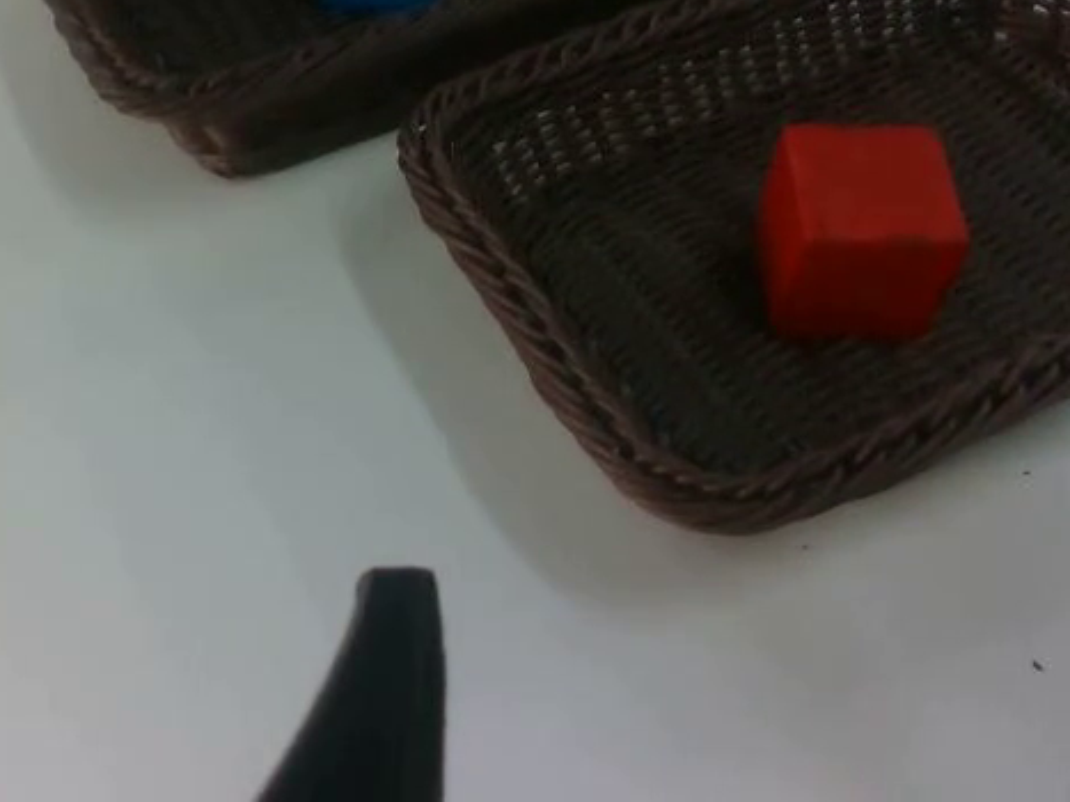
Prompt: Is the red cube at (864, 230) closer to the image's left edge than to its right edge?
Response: No.

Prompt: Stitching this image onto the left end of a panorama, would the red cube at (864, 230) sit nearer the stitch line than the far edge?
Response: Yes.

